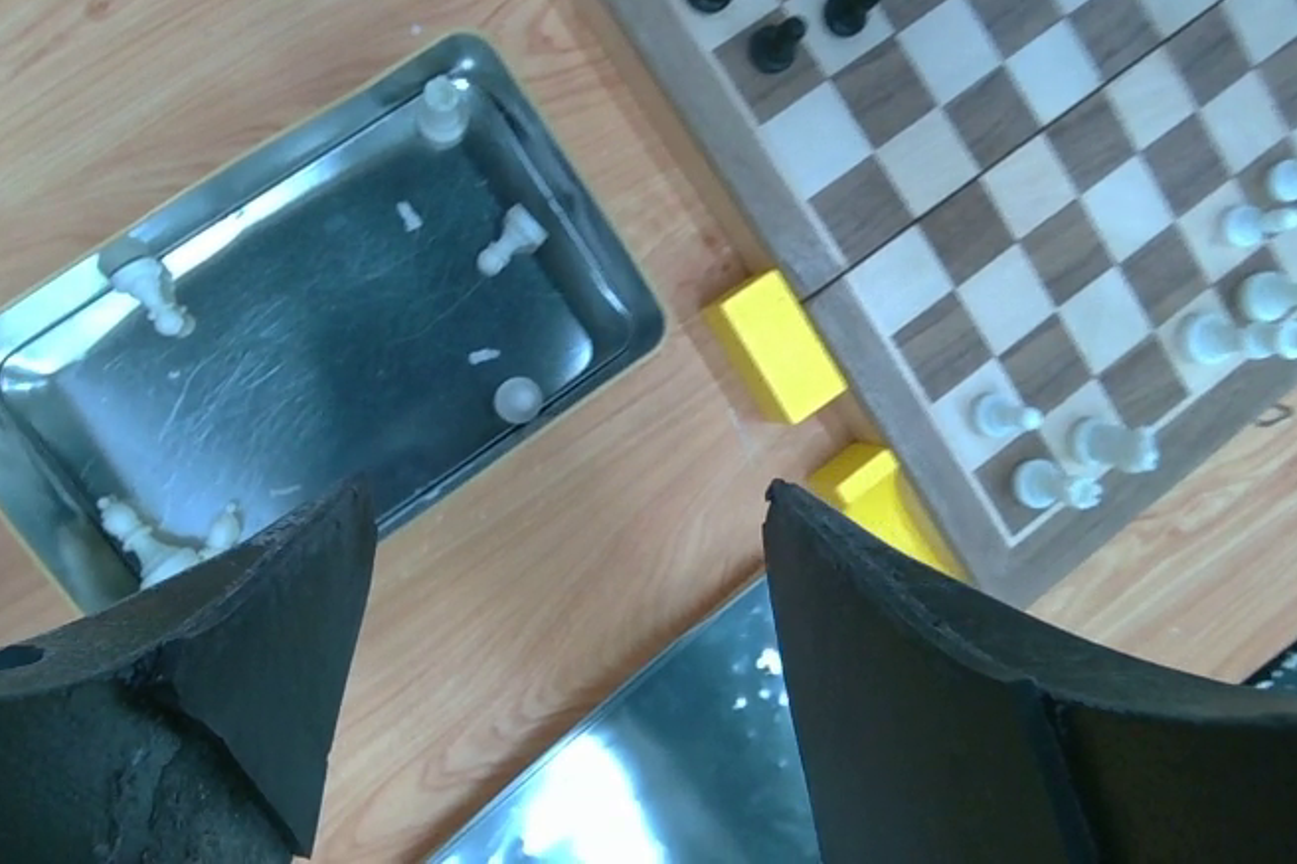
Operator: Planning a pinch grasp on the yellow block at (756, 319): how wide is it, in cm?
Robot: 2.9 cm
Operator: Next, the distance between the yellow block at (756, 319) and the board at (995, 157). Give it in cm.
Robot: 10.8 cm
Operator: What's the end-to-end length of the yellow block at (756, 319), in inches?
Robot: 2.0 in
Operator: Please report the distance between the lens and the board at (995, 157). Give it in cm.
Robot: 30.7 cm
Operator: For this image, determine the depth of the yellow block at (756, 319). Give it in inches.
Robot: 11.6 in
